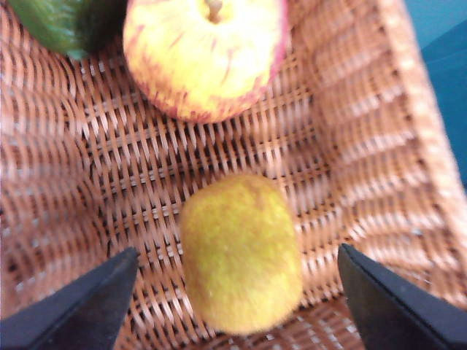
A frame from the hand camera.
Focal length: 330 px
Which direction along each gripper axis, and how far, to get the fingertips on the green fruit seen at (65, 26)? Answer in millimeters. 78 left, 81 up, 56 forward
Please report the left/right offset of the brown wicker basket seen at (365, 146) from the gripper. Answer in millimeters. 64 right
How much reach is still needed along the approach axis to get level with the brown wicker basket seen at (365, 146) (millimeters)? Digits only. 60
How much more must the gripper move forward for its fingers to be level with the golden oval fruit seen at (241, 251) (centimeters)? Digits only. 1.5
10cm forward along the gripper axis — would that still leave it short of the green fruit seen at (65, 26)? No
